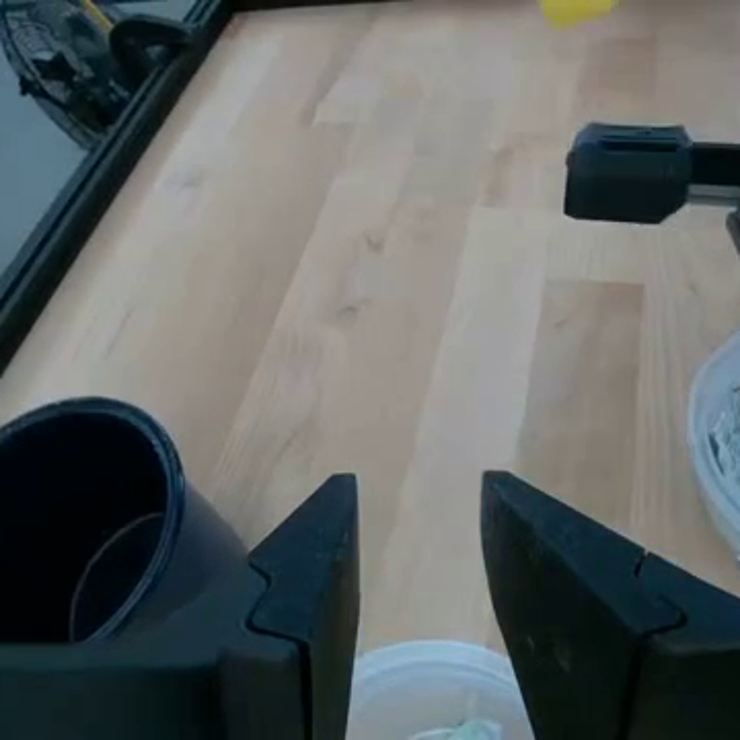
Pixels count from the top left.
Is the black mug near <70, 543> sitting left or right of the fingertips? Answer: left
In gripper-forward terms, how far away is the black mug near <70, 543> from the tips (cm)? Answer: 15.2
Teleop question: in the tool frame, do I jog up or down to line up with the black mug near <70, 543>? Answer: down
